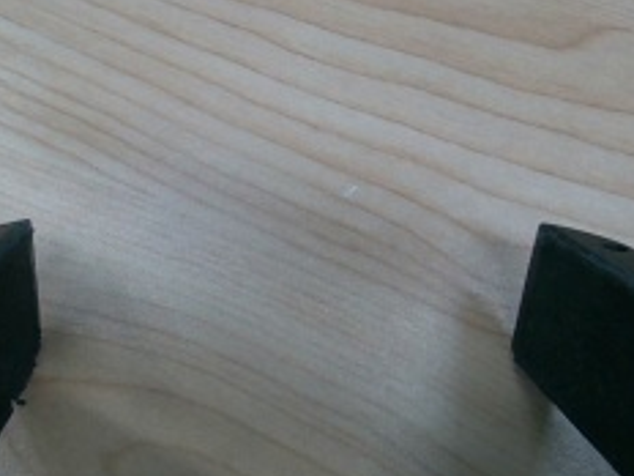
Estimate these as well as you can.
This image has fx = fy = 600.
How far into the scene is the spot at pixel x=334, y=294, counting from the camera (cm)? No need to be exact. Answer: ~11 cm
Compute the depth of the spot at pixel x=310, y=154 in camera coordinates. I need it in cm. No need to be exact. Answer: ~12 cm
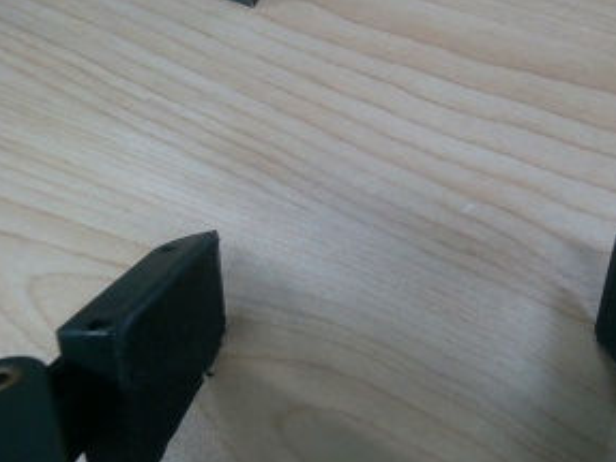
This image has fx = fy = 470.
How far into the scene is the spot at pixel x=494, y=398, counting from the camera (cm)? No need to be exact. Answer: ~9 cm
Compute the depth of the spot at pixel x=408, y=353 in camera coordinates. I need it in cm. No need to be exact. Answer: ~10 cm
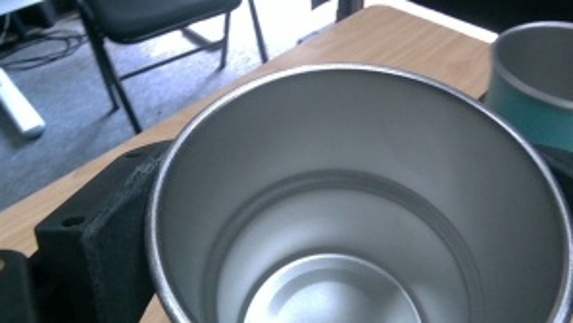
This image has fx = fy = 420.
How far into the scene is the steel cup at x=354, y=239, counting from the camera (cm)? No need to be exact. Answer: ~12 cm
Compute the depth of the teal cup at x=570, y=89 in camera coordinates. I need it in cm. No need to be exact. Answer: ~26 cm
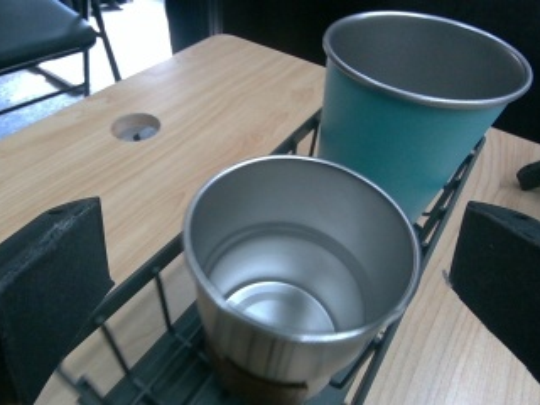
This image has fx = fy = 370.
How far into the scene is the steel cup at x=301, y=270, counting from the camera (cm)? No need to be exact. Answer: ~19 cm
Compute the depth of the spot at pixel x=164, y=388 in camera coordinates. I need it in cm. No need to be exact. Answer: ~16 cm
